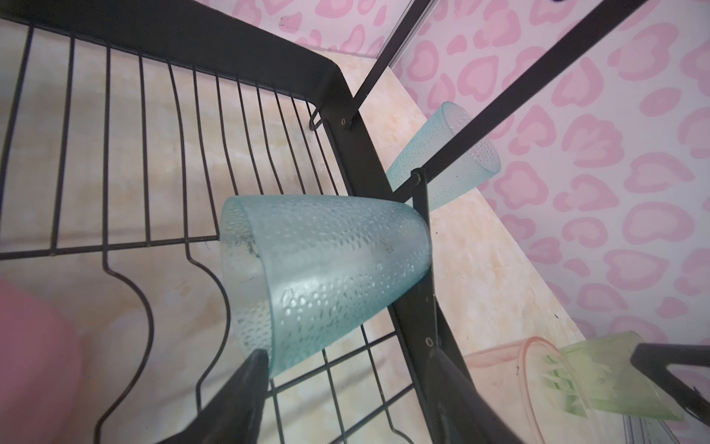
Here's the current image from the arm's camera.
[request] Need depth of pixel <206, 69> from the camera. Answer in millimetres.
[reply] 214 mm
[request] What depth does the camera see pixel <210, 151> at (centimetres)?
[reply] 20 cm
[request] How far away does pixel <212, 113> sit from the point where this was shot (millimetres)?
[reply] 220 mm
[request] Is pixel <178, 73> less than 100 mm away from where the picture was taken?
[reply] No
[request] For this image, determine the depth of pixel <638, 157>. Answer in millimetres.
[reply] 381 mm
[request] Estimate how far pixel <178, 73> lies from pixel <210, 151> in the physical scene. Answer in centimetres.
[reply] 8 cm
